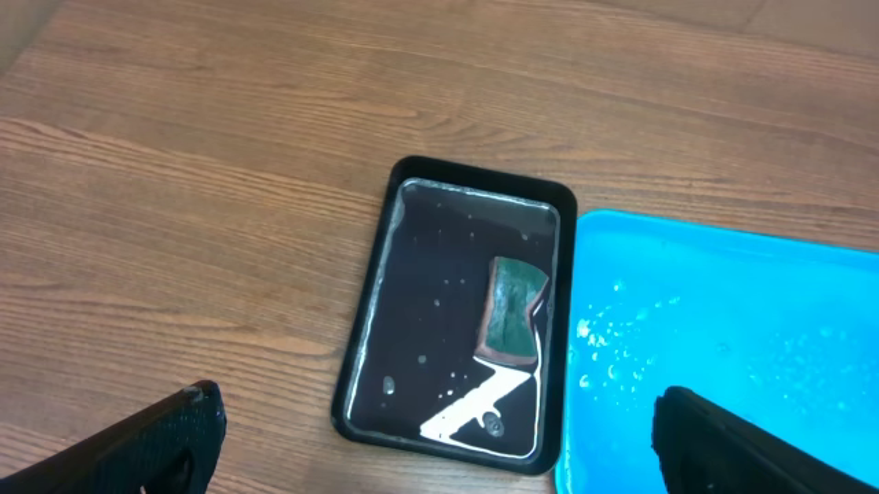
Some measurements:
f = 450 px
With respect to the fingers, the black tray seen at (469, 217) is located on the right.
In the gripper's forward direction, the gap from the tips to the black tray seen at (469, 217) measures 355 millimeters.
